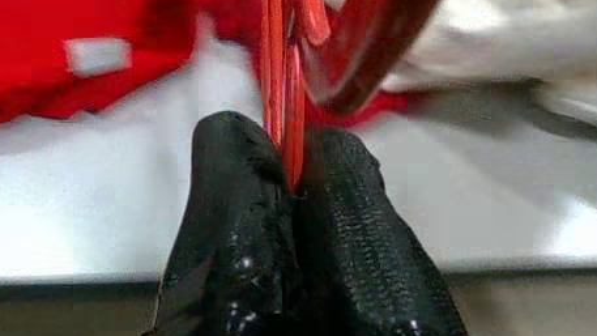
Does the small sewn label fit in 0.8 cm of space side to side?
No
Figure out the length of the small sewn label. (in centimeters)
End to end, the small sewn label spans about 3.1 cm.
What distance separates the small sewn label from the camera, in centimeters?
The z-distance from the camera to the small sewn label is 27.1 cm.
